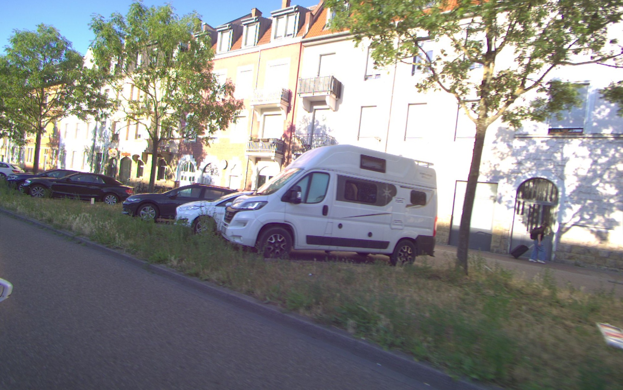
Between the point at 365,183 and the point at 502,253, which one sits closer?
the point at 365,183

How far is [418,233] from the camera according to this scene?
8.22 metres

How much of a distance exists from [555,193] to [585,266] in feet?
9.63

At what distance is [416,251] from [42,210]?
10.8 metres

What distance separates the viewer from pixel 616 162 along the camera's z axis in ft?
40.3

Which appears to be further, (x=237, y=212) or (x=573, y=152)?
(x=573, y=152)

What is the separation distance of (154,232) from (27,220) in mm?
4106

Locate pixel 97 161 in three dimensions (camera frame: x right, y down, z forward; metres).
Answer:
(-23.45, -4.45, 34.82)

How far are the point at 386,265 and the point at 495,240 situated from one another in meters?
9.14

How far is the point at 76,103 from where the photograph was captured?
1967 centimetres

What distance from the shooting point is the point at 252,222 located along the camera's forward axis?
21.3 feet

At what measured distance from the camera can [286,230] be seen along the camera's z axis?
281 inches

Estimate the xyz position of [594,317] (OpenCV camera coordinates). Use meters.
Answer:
(4.72, 1.83, 5.36)

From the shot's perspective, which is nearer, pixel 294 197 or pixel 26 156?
pixel 294 197

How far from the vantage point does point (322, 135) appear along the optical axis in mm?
19577

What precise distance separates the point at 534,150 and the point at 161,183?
26.9 metres

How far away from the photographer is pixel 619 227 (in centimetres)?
1216

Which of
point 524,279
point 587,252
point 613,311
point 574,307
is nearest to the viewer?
point 574,307

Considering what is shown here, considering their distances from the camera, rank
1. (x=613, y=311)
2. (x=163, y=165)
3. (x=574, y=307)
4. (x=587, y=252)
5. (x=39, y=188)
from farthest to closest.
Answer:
(x=163, y=165) → (x=39, y=188) → (x=587, y=252) → (x=613, y=311) → (x=574, y=307)

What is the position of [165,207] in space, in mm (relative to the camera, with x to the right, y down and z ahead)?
(-4923, 110, 10697)

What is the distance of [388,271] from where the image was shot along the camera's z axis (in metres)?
6.86

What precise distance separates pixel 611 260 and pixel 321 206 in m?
12.4

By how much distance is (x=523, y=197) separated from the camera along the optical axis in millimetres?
13917
